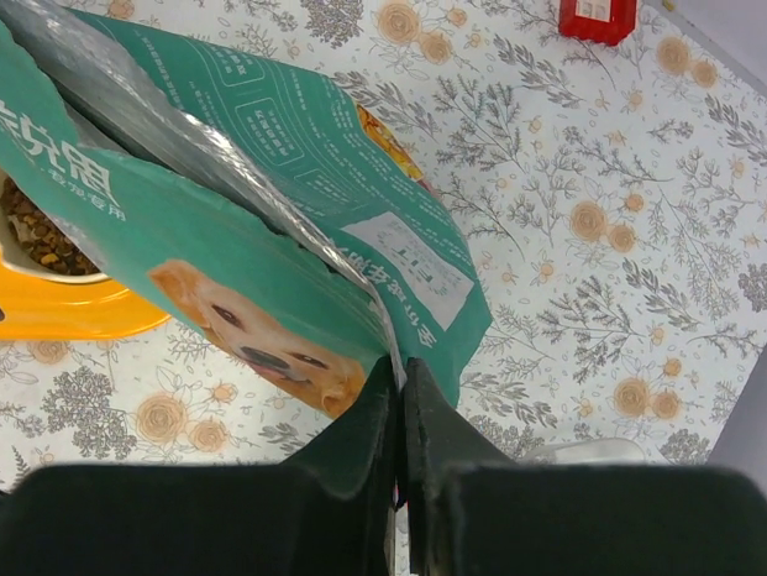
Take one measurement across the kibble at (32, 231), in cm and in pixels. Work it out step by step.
Physical size ≈ 7.7 cm
Endpoints: (0, 198), (75, 275)
Size in pixels = √((75 − 0)² + (275 − 198)²) = 107 px
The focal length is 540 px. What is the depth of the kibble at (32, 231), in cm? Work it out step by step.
Distance from the camera = focal length × physical size ÷ size in pixels = 540 × 7.7 ÷ 107 = 38.9 cm
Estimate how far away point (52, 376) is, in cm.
43.3
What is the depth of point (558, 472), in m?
0.033
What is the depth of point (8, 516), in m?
0.033
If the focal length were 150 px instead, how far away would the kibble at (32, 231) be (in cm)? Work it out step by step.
Distance from the camera = focal length × physical size ÷ size in pixels = 150 × 7.7 ÷ 107 = 10.8 cm
